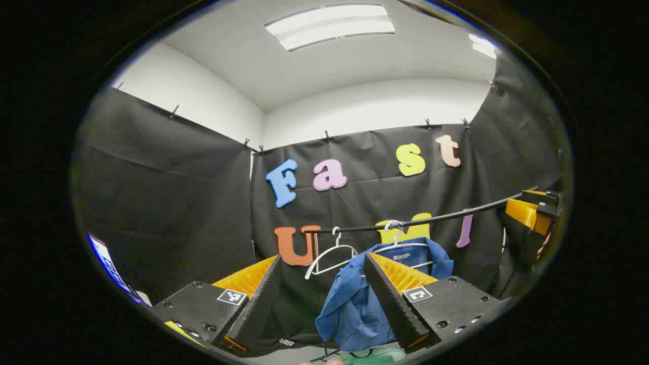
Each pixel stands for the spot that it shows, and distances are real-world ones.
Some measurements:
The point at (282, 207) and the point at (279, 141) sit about 134.7 cm from each other.
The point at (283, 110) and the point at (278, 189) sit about 184.1 cm from each other.
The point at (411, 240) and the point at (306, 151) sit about 96.0 cm from each other.
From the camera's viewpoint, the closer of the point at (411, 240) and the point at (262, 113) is the point at (411, 240).
